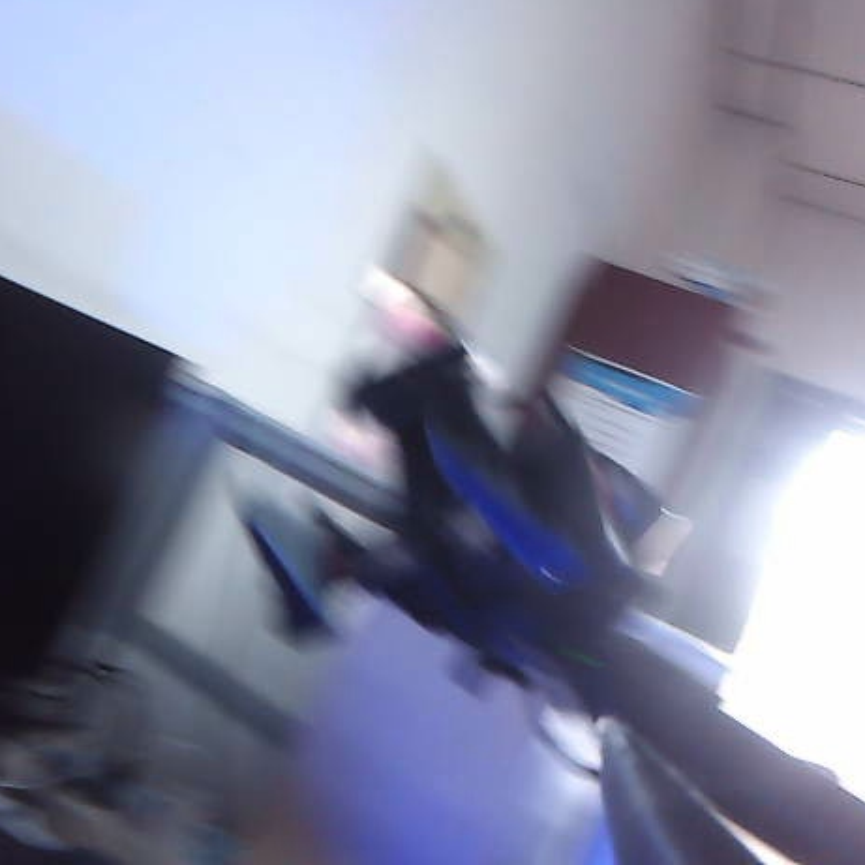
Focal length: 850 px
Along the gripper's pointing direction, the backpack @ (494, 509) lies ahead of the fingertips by 20cm.
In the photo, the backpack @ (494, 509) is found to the right of the gripper.
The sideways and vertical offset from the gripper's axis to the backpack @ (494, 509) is 6cm right and 11cm down.
